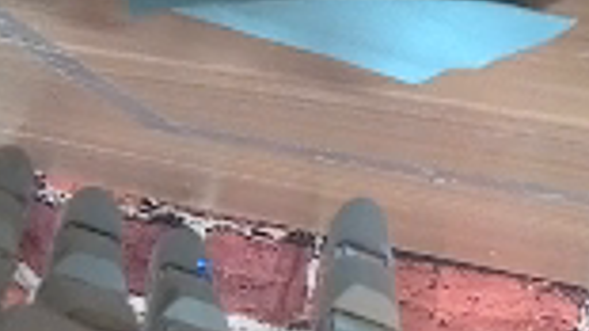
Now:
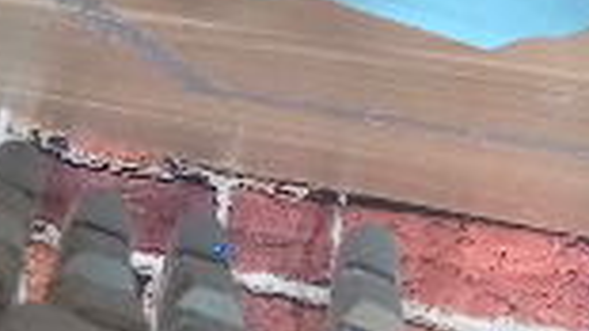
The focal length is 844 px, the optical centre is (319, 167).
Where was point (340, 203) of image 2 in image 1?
[315, 245]
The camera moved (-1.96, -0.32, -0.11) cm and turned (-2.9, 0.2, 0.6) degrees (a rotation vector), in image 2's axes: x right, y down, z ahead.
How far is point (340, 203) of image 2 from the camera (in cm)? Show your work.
Match in image 1: (315, 245)
Lens distortion: small
Corrected for the turn = (315, 245) rotated by (2.9, -0.2, -0.6) degrees = (313, 202)
Parallax in x = 313 - 340 = -27 px
Pixels from centre = 313 - 319 = -6 px
Depth = (focal length · move right - pixels from centre · move ahead) / parallax = (844 · (-1.96) - (-6) · (-0.11)) / (-27) = (-1654.24 - 0.66) / (-27) = -1654.9 / (-27) = 61.3 cm
